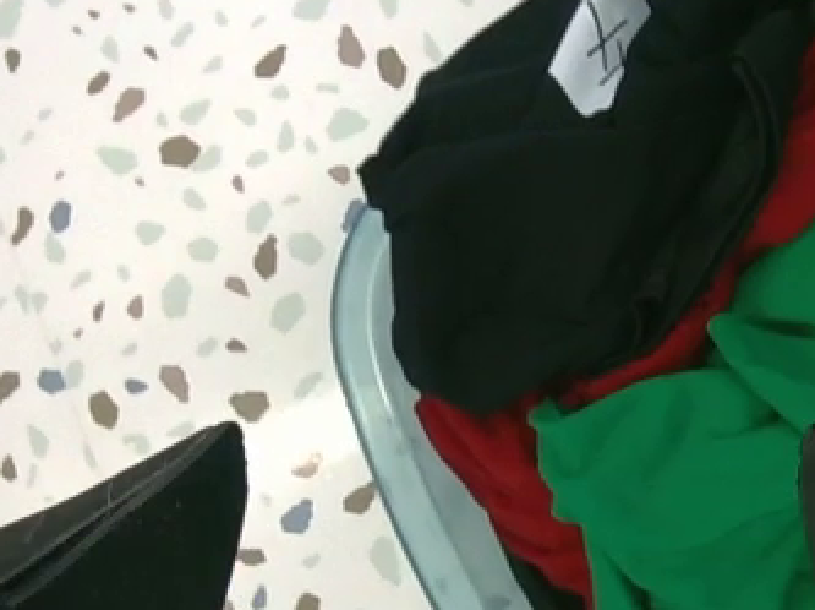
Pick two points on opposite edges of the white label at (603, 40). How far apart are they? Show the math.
True size ~ 2.1 cm
Opposite edges: (568, 25), (627, 50)
Apparent size = sqrt((627 - 568)**2 + (50 - 25)**2) = 64 px
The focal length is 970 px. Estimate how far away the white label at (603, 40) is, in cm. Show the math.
Depth = focal length * true size / apparent size = 970 * 2.1 / 64 = 31.8 cm
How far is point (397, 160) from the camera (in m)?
0.312
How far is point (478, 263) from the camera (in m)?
0.301
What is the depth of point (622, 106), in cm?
29.0
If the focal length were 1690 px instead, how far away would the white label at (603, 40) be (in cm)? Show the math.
Depth = focal length * true size / apparent size = 1690 * 2.1 / 64 = 55.5 cm
